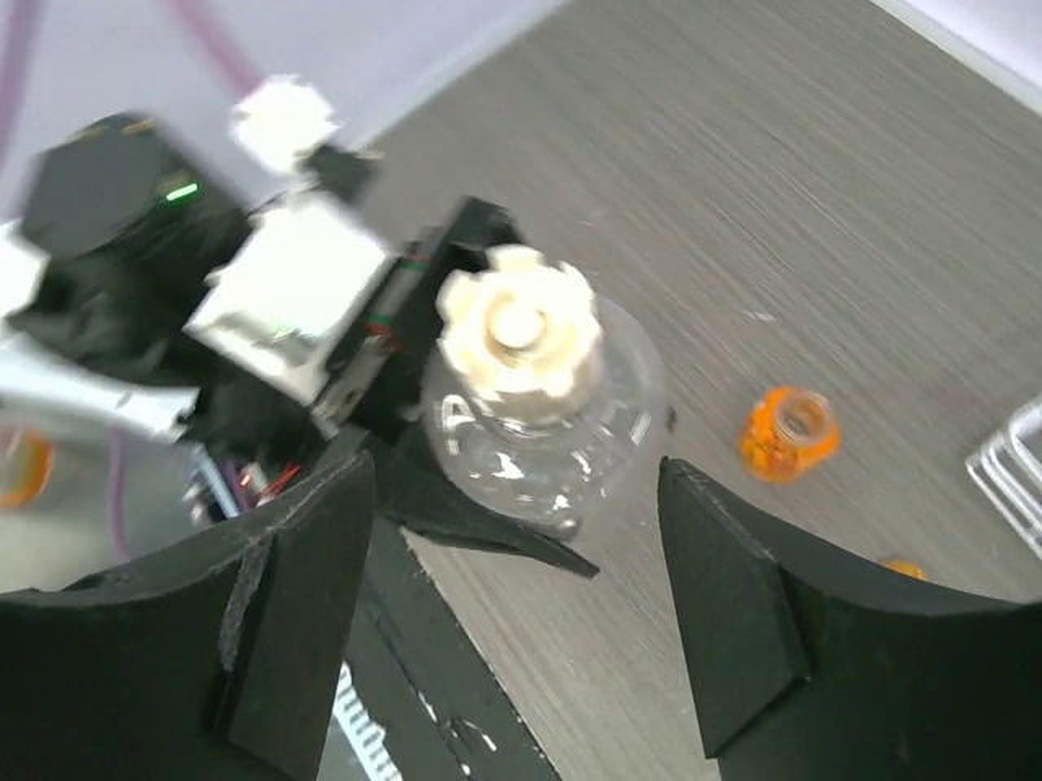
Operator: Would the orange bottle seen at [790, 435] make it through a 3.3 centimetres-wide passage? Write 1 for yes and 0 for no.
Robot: 0
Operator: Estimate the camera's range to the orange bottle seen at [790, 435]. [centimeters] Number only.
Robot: 43.5
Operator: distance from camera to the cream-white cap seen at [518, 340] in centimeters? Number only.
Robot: 12.2
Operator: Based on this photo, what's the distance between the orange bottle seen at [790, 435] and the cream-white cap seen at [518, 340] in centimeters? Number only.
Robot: 36.5
